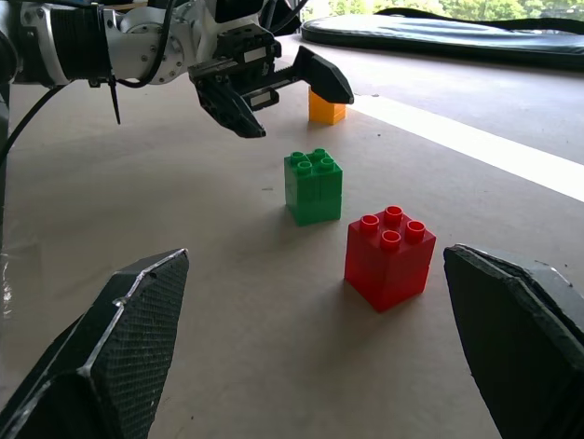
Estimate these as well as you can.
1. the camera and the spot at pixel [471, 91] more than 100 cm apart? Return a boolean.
false
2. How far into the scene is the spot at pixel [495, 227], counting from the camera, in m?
Looks like 0.236 m.
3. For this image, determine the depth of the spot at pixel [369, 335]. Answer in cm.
The spot at pixel [369, 335] sits about 17.5 cm away.
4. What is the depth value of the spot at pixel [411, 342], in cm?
Depth: 17.0 cm.
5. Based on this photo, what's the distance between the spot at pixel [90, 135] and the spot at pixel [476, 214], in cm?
Looks like 37.2 cm.
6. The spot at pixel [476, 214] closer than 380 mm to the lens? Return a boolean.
true
